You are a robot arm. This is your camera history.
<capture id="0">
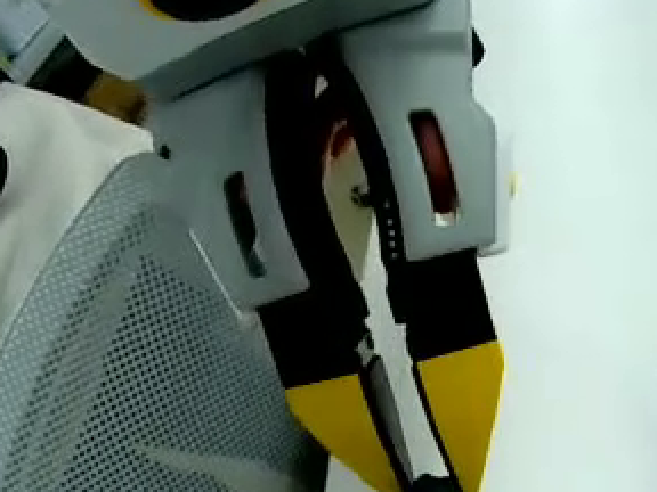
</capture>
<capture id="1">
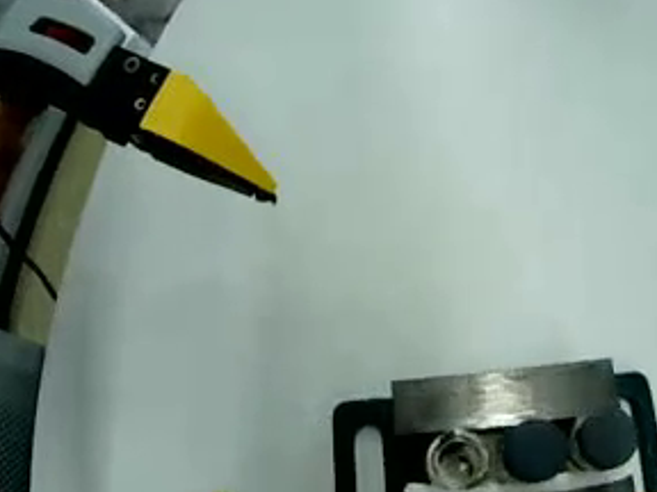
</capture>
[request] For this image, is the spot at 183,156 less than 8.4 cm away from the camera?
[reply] no
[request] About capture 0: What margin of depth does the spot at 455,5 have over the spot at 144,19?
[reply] The spot at 455,5 is more remote from the camera than the spot at 144,19 by 2.4 cm.
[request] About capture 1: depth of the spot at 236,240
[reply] The camera is separated from the spot at 236,240 by 26.0 cm.
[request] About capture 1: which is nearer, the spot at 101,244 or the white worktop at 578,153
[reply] Of the white worktop at 578,153 and the spot at 101,244, the one nearer the lens is the white worktop at 578,153.
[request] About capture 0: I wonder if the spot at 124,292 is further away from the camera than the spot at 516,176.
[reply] no
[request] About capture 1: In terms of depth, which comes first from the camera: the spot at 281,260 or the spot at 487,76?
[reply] Between the spot at 487,76 and the spot at 281,260, the nearer to the camera turns out to be the spot at 281,260.
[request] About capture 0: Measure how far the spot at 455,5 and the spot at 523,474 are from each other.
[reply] The real-world distance between the spot at 455,5 and the spot at 523,474 is approximately 21.5 cm.
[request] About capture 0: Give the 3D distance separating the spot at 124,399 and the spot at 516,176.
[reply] The estimated distance from the spot at 516,176 to the spot at 124,399 is 27.1 cm.
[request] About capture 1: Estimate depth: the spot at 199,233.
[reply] Seen from the camera, the spot at 199,233 lies at a depth of 26.8 cm.
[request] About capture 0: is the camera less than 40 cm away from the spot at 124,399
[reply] yes
